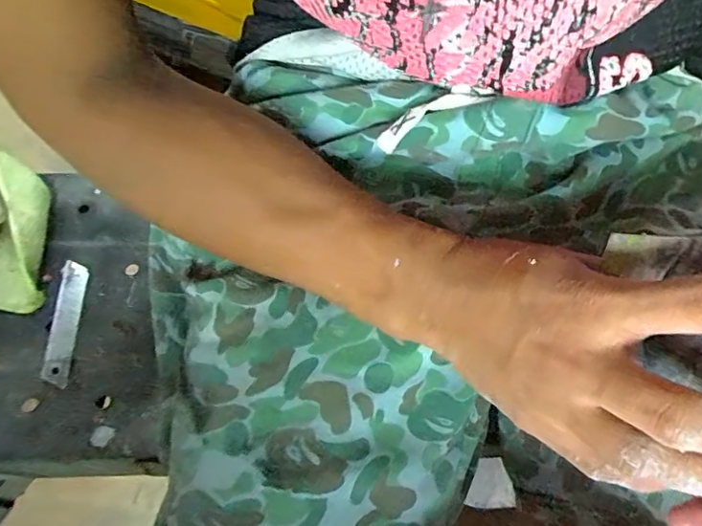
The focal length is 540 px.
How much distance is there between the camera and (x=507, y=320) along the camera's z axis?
0.745 ft

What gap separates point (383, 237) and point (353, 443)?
11.0 cm

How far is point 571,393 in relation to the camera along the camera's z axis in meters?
0.20

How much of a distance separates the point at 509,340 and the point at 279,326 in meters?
0.13

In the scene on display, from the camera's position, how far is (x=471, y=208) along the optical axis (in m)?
0.30

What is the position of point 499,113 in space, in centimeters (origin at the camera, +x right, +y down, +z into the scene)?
(8.0, -8.0, 28.4)

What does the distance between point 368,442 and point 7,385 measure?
0.29 meters

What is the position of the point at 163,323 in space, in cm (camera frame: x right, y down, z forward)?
(-13.1, 4.3, 38.8)

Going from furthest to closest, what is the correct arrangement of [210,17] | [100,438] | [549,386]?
1. [210,17]
2. [100,438]
3. [549,386]

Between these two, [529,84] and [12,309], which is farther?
[12,309]

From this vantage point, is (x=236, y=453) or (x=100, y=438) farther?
(x=100, y=438)

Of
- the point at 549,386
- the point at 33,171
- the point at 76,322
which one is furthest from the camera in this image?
the point at 33,171

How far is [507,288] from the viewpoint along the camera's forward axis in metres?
0.23

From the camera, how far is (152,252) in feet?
1.28

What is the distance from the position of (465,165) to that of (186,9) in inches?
29.30

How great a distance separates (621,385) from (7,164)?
1.632ft

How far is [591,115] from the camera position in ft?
0.91

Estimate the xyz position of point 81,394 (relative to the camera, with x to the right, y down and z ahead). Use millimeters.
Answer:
(-198, 97, 410)

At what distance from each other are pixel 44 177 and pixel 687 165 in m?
0.50

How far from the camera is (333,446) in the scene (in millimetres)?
280

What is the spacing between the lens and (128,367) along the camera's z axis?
405 millimetres

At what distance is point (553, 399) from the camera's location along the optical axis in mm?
212

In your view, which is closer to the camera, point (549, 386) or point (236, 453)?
point (549, 386)
